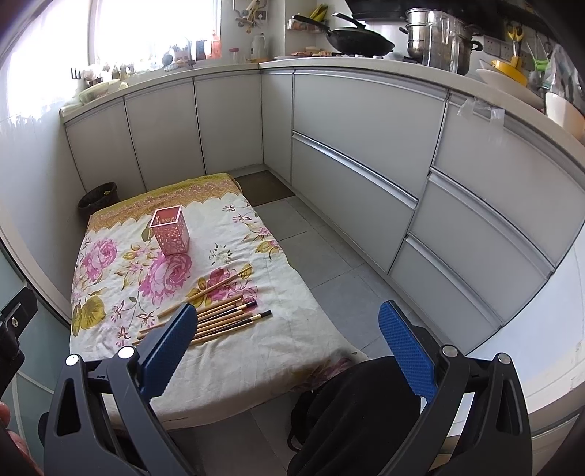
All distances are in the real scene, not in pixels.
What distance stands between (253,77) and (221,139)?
44.2cm

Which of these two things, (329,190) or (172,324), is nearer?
(172,324)

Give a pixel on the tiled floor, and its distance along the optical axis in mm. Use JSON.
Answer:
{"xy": [329, 263], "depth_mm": 947}

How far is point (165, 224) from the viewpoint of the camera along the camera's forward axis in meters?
0.472

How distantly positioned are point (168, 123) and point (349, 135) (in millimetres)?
982

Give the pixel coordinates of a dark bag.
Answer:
[351,410]

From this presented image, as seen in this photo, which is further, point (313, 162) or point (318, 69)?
point (313, 162)

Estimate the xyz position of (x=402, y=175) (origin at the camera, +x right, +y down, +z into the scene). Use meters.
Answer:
(0.335, -0.195, 0.582)

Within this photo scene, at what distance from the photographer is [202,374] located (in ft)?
1.052

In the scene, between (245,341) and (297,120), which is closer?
(245,341)

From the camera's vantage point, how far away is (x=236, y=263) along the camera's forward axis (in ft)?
1.692

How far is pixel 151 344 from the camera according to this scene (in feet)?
0.238

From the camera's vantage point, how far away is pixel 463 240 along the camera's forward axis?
0.456 m

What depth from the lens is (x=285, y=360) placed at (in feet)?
1.144

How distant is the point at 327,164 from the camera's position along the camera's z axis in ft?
2.932

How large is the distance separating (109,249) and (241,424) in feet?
2.136

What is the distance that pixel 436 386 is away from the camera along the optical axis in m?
0.055

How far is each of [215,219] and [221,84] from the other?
92.2cm

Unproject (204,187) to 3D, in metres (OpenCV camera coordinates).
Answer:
(-0.312, -0.203, 0.780)
